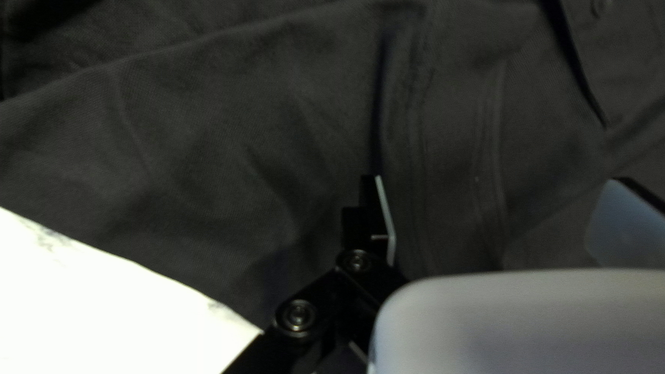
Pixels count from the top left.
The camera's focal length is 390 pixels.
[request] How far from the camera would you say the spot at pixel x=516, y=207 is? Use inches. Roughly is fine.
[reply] 8
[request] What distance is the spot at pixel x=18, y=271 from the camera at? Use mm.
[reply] 178
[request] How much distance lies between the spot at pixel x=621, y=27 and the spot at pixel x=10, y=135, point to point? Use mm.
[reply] 232
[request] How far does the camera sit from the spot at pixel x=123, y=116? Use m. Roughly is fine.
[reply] 0.14
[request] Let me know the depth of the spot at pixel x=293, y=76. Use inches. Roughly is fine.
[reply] 6
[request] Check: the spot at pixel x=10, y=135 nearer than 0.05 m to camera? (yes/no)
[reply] No
